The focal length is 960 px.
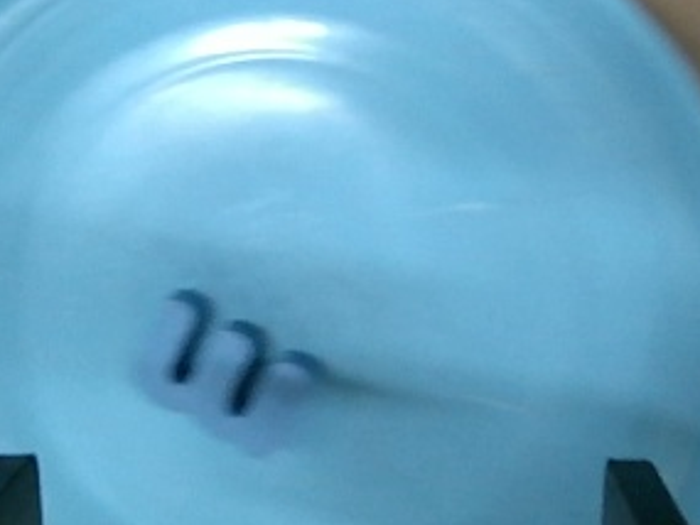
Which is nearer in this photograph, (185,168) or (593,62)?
(593,62)

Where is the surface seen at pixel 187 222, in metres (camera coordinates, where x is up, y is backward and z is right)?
(0.009, -0.204, -0.034)

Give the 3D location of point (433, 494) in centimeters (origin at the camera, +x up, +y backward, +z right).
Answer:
(-5.0, -21.2, 1.8)

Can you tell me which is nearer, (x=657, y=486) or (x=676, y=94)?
(x=657, y=486)

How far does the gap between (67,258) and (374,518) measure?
0.288 ft

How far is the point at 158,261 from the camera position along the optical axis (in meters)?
0.21

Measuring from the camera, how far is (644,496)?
138 mm

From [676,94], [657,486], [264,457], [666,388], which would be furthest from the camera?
[264,457]

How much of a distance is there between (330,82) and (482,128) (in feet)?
0.11

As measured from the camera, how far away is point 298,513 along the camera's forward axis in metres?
0.22

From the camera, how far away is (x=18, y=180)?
8.05 inches

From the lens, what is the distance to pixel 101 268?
210 mm

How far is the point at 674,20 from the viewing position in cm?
18.6

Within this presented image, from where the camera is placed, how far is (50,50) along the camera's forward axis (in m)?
0.19

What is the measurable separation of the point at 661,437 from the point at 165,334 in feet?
0.34

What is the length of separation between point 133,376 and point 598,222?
106 millimetres

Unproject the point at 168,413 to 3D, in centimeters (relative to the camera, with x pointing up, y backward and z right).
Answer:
(-3.3, -21.7, -4.0)

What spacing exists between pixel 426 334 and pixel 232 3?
3.13 inches

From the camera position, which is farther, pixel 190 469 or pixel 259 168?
pixel 190 469

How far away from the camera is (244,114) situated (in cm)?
19.7

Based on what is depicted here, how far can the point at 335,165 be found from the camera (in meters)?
0.20

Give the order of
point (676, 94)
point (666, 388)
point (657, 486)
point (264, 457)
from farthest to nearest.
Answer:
point (264, 457), point (666, 388), point (676, 94), point (657, 486)

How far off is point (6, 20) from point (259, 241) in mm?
68
